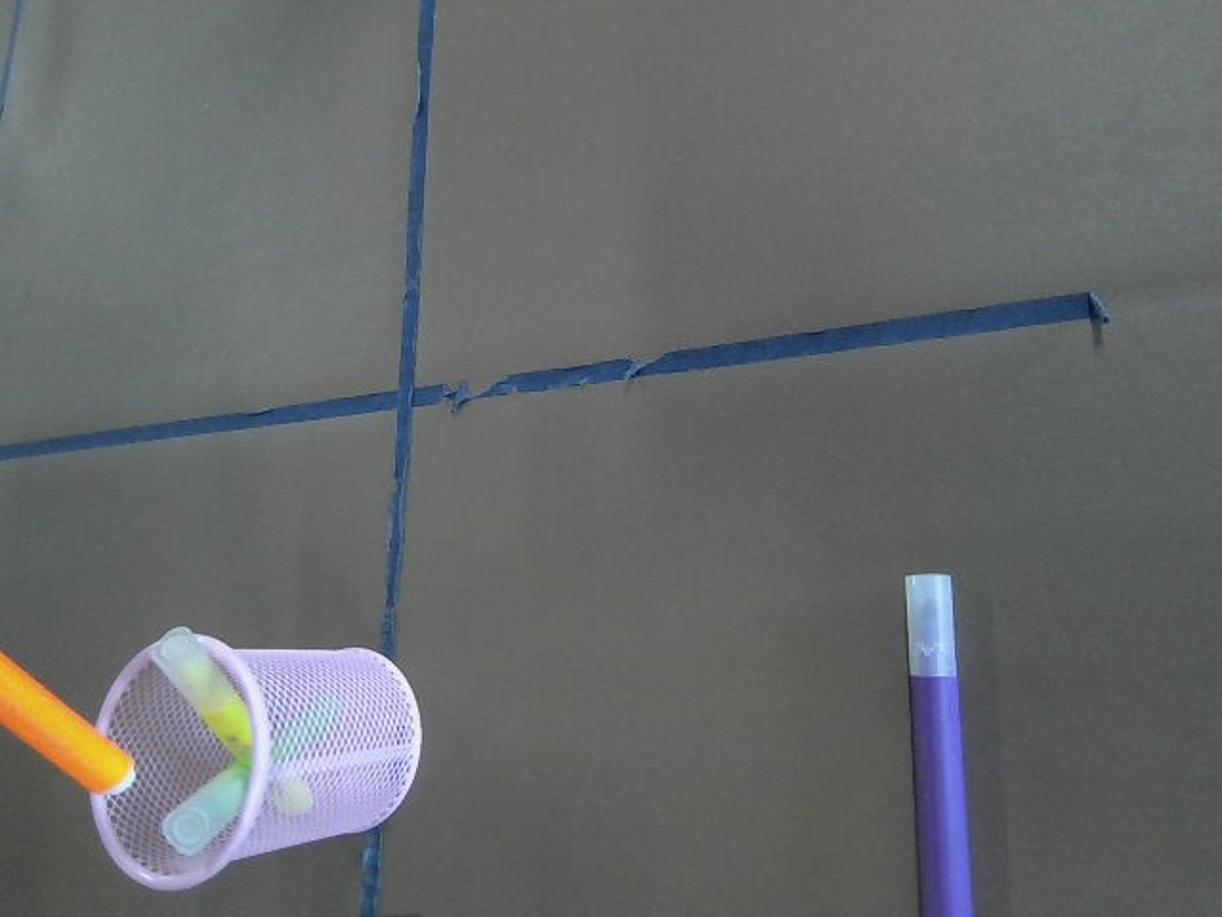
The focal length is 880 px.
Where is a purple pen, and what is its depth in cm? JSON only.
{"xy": [944, 851], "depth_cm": 29.3}
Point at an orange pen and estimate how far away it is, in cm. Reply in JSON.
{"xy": [90, 749], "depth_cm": 26.3}
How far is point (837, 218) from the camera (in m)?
0.37
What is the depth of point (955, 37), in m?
0.36
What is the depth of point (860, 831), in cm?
31.4
